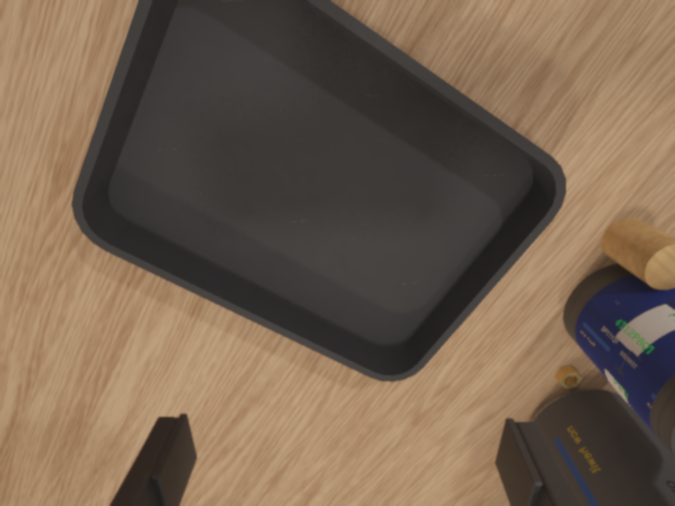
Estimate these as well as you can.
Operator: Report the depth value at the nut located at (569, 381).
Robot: 27.6 cm
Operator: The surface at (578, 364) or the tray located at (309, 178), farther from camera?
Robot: the surface at (578, 364)
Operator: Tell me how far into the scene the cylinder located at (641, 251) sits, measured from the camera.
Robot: 20.5 cm
